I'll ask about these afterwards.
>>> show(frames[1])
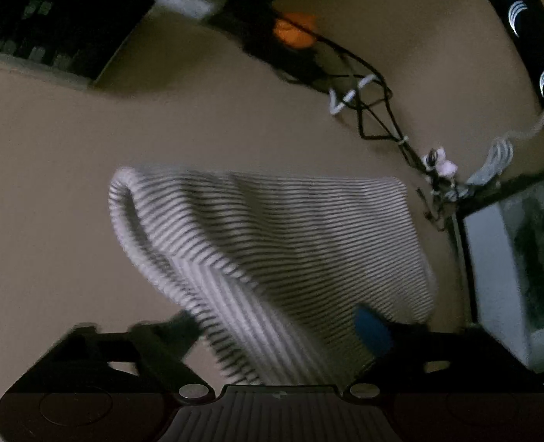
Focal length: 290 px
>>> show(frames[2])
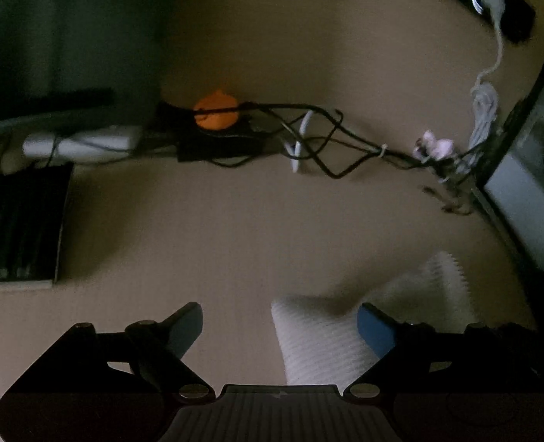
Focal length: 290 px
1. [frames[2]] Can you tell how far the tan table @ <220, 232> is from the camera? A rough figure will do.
About 27 centimeters.
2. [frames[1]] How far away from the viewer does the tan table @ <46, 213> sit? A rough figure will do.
It's about 14 centimeters away.
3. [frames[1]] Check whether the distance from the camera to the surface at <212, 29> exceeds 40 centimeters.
No
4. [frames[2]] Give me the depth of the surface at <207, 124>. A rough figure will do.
Maybe 34 centimeters.
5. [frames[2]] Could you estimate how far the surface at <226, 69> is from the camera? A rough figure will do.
Depth: 34 centimeters.
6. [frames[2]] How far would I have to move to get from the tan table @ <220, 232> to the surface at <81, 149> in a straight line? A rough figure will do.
They're about 22 centimeters apart.
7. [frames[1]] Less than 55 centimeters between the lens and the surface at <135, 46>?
Yes
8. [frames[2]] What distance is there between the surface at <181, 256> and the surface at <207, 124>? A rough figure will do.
Roughly 18 centimeters in a straight line.
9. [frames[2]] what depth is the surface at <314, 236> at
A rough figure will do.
29 centimeters from the camera.
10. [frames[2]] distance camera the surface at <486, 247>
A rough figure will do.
Around 35 centimeters.
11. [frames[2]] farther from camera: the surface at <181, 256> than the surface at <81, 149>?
No
